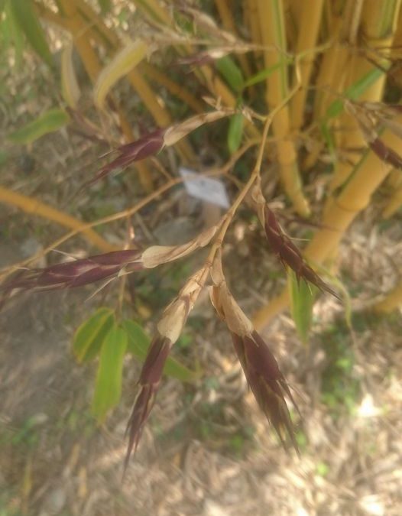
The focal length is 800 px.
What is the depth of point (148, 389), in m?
0.400
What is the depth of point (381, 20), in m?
0.550
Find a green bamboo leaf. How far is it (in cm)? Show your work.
Position in the image: (109, 373)
Edges: (100, 422), (118, 328)
Size in the image = √((118 - 100)² + (422 - 328)²) = 96 px
Physical size ≈ 7.4 cm
Depth = focal length × physical size / size in the image = 800 × 7.4 / 96 = 61.7 cm
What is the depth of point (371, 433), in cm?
89.6
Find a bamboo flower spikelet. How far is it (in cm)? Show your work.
Position in the image: (254, 358)
Edges: (213, 265), (297, 452)
Size in the image = √((297 - 213)² + (452 - 265)²) = 205 px
Physical size ≈ 10.2 cm
Depth = focal length × physical size / size in the image = 800 × 10.2 / 205 = 39.8 cm
